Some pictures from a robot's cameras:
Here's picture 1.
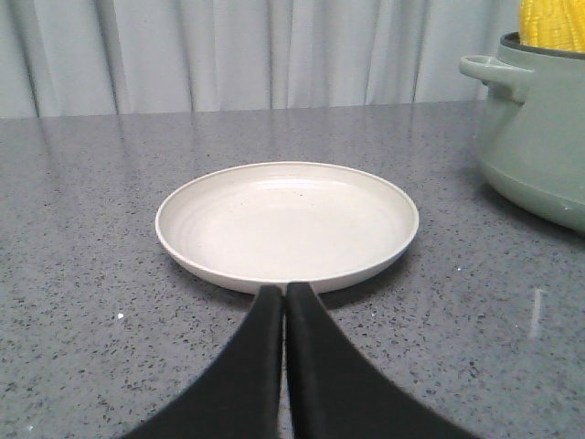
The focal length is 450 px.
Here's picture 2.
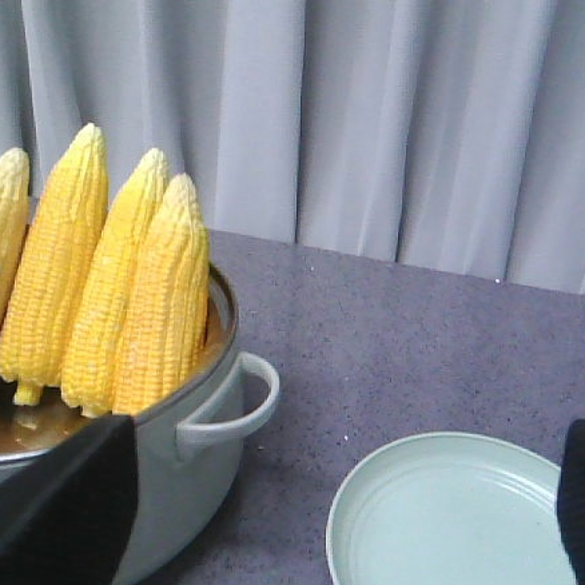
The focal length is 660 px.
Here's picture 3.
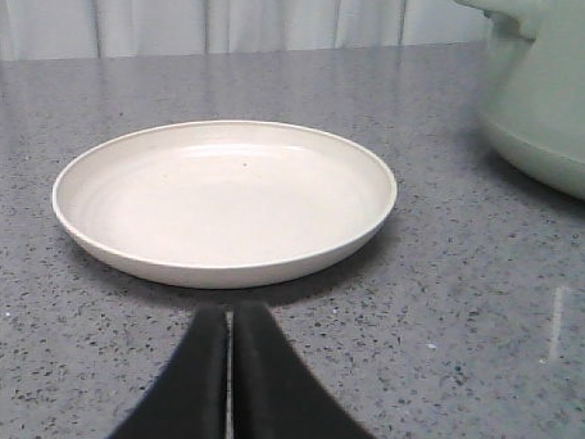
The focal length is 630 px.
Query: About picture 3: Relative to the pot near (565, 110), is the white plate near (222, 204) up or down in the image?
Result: Down
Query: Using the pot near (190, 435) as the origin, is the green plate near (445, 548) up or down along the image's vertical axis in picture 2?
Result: Down
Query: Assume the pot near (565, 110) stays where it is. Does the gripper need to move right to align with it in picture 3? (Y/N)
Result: Y
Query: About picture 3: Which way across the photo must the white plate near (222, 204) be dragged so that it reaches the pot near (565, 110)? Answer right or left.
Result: Right
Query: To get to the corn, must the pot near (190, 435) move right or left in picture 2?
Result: Left
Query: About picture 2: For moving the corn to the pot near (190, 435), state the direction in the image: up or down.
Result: Down
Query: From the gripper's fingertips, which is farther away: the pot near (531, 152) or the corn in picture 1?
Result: The corn
